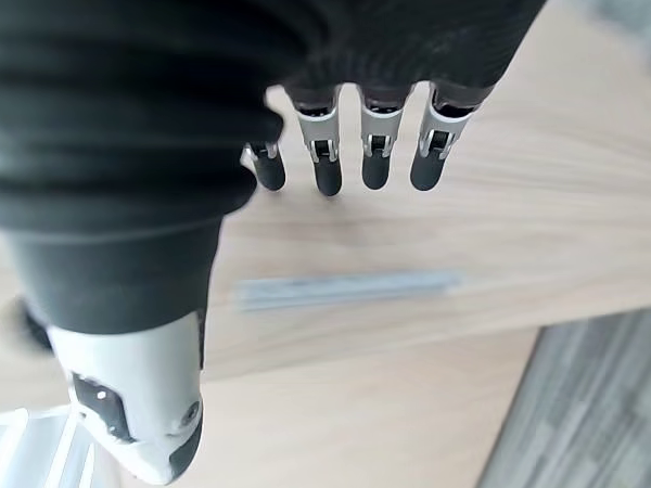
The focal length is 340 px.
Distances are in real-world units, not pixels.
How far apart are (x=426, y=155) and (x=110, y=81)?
0.467ft

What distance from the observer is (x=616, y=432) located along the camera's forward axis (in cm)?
66.8

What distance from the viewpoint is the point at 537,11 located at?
6.9 cm

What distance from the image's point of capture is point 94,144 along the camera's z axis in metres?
0.042

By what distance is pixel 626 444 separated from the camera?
65.1cm

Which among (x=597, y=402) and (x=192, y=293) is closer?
(x=192, y=293)

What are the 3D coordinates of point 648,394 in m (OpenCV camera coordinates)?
(0.591, 0.276, 0.625)

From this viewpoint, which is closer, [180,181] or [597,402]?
[180,181]

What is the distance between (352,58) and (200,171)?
0.048m

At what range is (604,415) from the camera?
687 mm

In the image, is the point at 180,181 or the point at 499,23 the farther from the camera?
the point at 499,23

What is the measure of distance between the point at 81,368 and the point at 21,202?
2.5 cm

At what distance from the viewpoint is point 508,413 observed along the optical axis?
81.1 cm

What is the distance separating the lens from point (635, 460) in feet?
2.091

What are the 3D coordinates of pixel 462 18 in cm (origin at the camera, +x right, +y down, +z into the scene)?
(2.7, -4.5, 7.2)

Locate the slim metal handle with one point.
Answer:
(344,289)

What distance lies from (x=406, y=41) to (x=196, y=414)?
3.67 inches

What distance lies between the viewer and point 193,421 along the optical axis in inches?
2.86
